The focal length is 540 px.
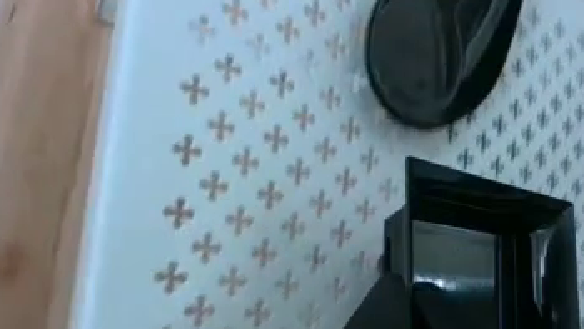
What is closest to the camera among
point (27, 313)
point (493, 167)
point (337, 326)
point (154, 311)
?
point (154, 311)

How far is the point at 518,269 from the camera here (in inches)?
5.31

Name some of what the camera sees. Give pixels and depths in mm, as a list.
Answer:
- teardrop-shaped plate [443,20]: 168 mm

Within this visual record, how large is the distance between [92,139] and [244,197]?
0.522 feet

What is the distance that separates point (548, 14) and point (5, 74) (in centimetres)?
24.0

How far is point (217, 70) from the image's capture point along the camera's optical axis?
0.148 meters

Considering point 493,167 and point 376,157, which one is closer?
point 376,157

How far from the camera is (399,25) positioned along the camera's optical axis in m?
0.166

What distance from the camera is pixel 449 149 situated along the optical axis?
0.181 meters

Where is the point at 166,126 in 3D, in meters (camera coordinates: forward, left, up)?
(0.141, 0.030, 0.009)

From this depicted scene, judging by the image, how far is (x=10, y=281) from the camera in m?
0.257

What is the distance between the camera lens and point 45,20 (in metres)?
0.279

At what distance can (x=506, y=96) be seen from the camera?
0.197 meters

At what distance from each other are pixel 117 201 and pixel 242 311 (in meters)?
0.042

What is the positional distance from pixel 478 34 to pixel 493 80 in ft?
0.053

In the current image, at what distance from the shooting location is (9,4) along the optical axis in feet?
0.896

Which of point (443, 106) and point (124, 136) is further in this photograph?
point (443, 106)

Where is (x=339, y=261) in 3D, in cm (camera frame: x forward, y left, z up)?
(15.6, -1.4, -2.8)
